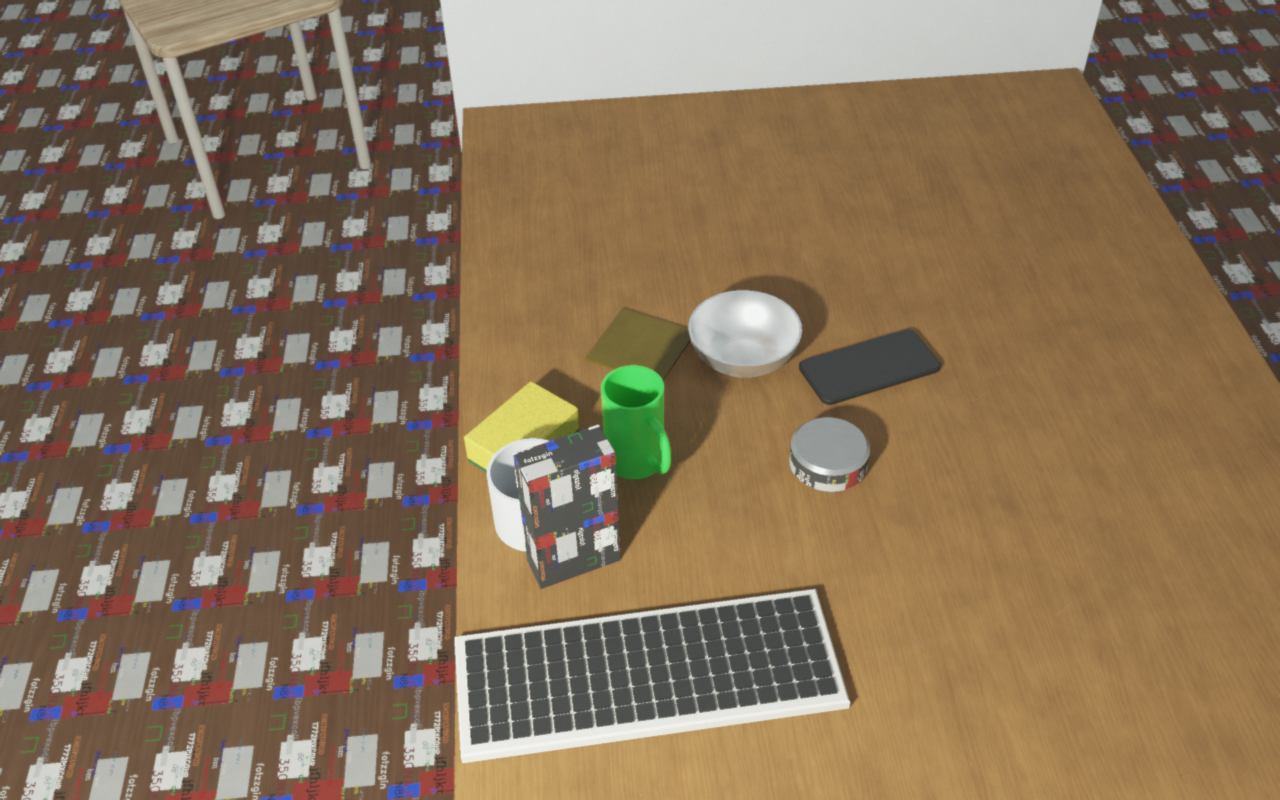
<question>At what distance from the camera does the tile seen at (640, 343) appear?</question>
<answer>Roughly 1.53 m</answer>
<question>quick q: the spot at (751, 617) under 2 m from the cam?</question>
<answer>Yes</answer>
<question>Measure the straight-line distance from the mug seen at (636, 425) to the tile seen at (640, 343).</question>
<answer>Roughly 0.23 m</answer>
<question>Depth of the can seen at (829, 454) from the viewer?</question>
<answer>Roughly 1.35 m</answer>
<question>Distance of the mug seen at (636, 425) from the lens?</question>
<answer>Roughly 1.32 m</answer>
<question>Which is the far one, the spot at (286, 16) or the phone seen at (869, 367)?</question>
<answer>The spot at (286, 16)</answer>
